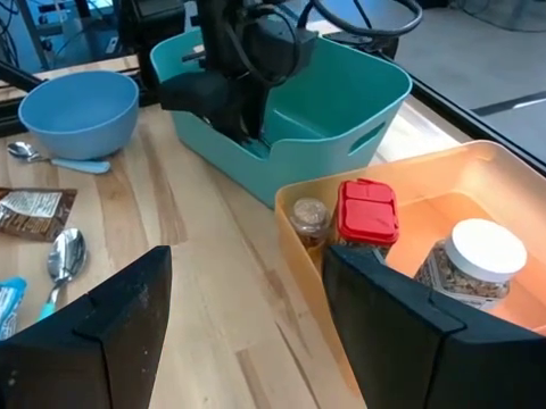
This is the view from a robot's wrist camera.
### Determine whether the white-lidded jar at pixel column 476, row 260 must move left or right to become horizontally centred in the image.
Left

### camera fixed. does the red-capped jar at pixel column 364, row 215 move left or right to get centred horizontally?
Left

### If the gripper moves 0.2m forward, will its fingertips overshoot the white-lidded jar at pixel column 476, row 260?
Yes

